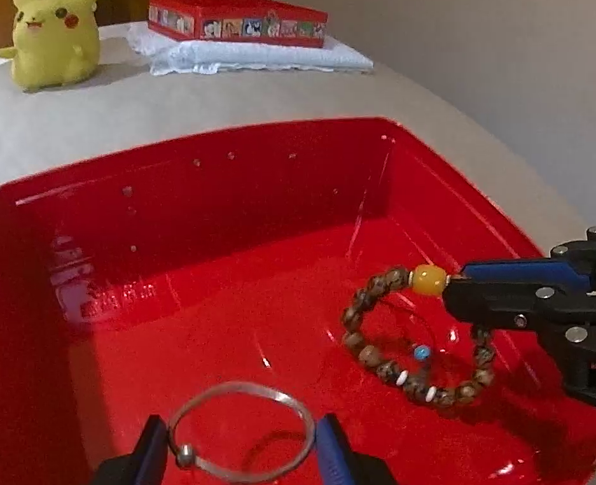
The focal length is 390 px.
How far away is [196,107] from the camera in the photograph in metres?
0.391

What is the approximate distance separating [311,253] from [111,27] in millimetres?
867

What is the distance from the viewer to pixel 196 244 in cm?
22.9

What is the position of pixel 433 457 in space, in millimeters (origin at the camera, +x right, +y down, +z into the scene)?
(68, 97, 156)

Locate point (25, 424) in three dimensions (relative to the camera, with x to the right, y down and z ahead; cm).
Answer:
(-9.8, 6.2, 10.4)

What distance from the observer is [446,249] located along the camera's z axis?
241mm

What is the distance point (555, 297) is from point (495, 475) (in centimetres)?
11.0

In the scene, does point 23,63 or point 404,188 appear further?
point 23,63

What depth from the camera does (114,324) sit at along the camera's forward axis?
18.2 cm

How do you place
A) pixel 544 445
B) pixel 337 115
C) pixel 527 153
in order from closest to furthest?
pixel 544 445 → pixel 337 115 → pixel 527 153

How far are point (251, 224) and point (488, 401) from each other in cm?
17.6

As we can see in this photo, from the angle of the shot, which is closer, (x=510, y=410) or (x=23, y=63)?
(x=510, y=410)

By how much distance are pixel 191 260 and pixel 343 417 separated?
0.124m

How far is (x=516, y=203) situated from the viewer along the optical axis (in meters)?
0.363

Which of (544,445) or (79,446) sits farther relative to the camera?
(544,445)

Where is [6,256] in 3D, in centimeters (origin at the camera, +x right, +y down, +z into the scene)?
(-13.2, 0.0, 14.3)

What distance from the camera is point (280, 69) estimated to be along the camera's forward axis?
534 millimetres

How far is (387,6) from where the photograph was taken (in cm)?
127.7

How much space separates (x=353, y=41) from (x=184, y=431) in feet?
5.610

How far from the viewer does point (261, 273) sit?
22.4 centimetres

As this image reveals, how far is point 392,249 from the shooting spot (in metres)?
0.261

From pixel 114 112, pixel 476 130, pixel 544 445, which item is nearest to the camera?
pixel 544 445

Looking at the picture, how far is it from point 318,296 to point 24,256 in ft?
0.529
